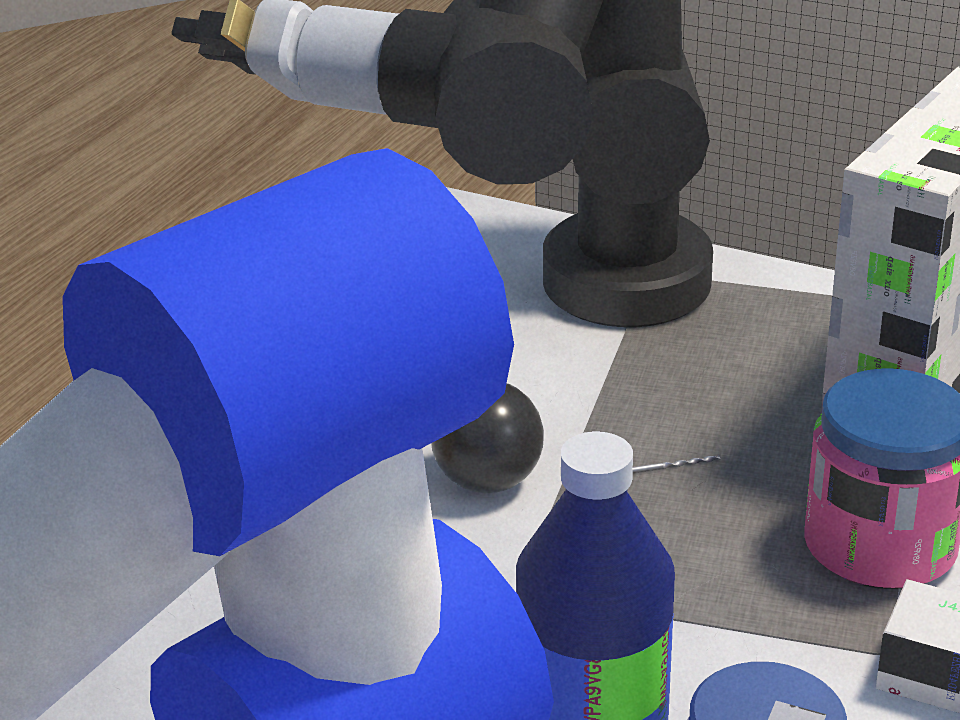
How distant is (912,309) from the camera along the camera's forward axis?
98.5cm

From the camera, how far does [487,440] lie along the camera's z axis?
1.02 metres

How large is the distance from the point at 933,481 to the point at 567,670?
271 mm

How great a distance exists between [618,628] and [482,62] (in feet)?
1.24

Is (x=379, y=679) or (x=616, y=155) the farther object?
(x=616, y=155)

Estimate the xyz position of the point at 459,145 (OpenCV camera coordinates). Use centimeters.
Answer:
(-1.2, -12.3, 102.8)

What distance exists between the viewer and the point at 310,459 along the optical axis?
532mm

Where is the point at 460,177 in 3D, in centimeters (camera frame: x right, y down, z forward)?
(-3.5, -32.8, 322.2)

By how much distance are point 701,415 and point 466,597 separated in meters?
0.52

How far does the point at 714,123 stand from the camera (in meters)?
1.61

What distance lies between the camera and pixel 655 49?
3.713ft

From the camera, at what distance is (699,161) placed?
1.16 m

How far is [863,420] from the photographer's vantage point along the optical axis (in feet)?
3.12

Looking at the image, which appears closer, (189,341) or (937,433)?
(189,341)

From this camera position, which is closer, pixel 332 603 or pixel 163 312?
pixel 163 312

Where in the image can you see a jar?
(886, 479)

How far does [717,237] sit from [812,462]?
71.4 cm

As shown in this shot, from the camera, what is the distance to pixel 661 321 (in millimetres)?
1212
